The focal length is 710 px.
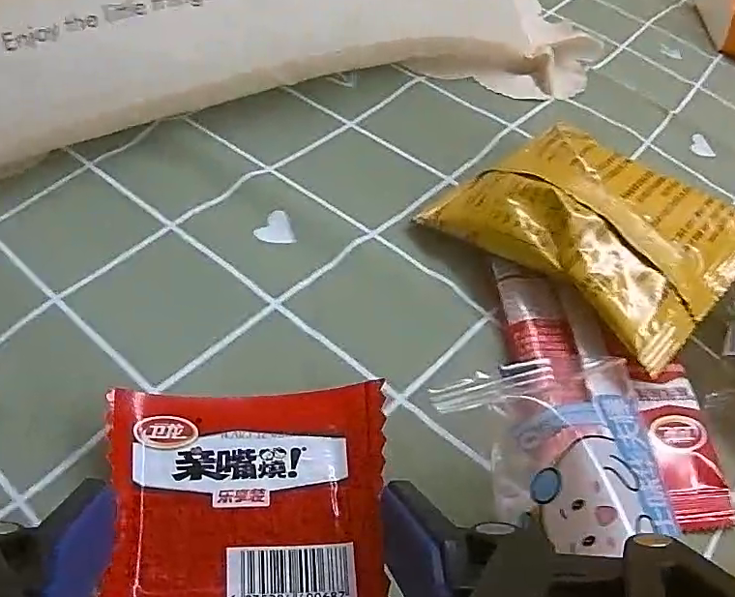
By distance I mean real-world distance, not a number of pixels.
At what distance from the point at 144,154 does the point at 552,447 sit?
0.192 metres

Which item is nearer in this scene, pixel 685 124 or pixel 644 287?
pixel 644 287

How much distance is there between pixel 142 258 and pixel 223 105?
95 millimetres

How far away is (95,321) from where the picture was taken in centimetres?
21.3

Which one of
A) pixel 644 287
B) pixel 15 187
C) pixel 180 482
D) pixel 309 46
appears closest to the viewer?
pixel 180 482

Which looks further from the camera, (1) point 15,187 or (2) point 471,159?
(2) point 471,159

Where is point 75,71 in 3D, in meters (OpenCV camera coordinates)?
(-0.103, -0.084, 0.238)

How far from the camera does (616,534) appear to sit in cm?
14.5

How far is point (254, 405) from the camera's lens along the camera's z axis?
0.506 feet

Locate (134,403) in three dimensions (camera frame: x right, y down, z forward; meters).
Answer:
(-0.050, 0.023, 0.151)

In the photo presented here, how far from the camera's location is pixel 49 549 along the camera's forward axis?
8.8 cm

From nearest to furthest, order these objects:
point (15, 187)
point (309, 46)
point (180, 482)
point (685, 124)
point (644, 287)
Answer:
point (180, 482) < point (644, 287) < point (15, 187) < point (309, 46) < point (685, 124)

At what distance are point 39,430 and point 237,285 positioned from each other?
7.8 cm

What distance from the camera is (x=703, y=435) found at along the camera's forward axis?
0.204 m

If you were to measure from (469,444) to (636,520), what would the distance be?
0.062 meters

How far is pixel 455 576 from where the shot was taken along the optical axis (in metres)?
0.097

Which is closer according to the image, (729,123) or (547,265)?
(547,265)

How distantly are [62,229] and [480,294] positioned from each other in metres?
0.146

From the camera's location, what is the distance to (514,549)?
9.1 centimetres

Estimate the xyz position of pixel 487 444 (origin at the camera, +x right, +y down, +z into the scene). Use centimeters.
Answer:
(3.5, 4.1, 20.1)

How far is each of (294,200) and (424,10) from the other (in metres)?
0.117

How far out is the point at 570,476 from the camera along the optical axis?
0.157 metres

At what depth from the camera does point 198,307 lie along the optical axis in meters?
0.222
